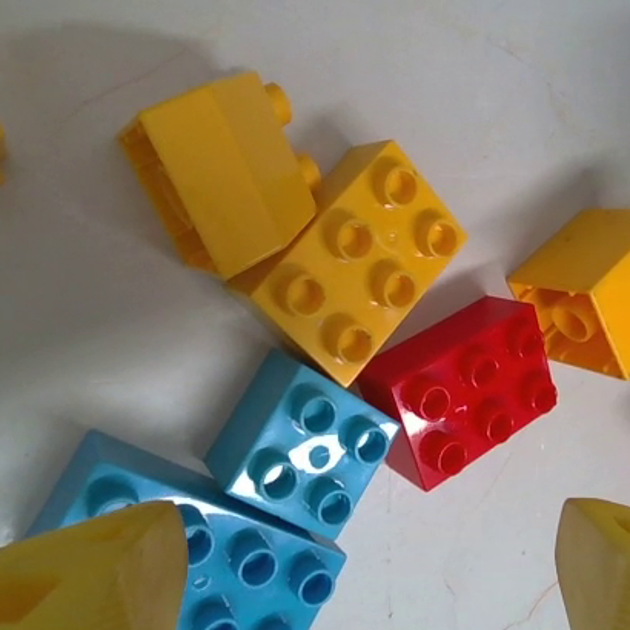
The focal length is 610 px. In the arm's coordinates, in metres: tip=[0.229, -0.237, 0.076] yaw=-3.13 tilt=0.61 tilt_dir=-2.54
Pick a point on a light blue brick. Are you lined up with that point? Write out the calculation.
Light blue brick: at (301, 446)
Going straight down, the gripper lands at: (271, 450)
Offset right in the image ≈ 0.007 m
Offset up in the image ≈ -0.001 m
Image right, in the arm's axes = (cos(yaw), sin(yaw)) = (cos(-3.13), sin(-3.13)) = (-1.000, -0.012)
Image up, in the arm's axes = (-sin(yaw), cos(yaw)) = (0.012, -1.000)
Move = offset right × image right + offset up × image up = 0.007 × (-1.000, -0.012) + (-0.001) × (0.012, -1.000) = (-0.007, 0.001) m
Goal = tip + move = (0.229, -0.237) + (-0.007, 0.001) = (0.222, -0.236) m
Length of the move = √((-0.007)² + 0.001²) = 0.007 m
Lined up (within 0.02 m)? 0.007 < 0.02, so yes
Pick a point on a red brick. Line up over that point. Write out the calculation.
Red brick: at (474, 394)
Going straight down, the gripper lands at: (271, 450)
Offset right in the image ≈ 0.054 m
Offset up in the image ≈ 0.004 m
Image right, in the arm's axes = (cos(yaw), sin(yaw)) = (cos(-3.13), sin(-3.13)) = (-1.000, -0.012)
Image up, in the arm's axes = (-sin(yaw), cos(yaw)) = (0.012, -1.000)
Move = offset right × image right + offset up × image up = 0.054 × (-1.000, -0.012) + 0.004 × (0.012, -1.000) = (-0.054, -0.005) m
Goal = tip + move = (0.229, -0.237) + (-0.054, -0.005) = (0.175, -0.242) m
Length of the move = √((-0.054)² + (-0.005)²) = 0.054 m
Lined up to begin with (within 0.02 m)? 0.054 ≥ 0.02, so no
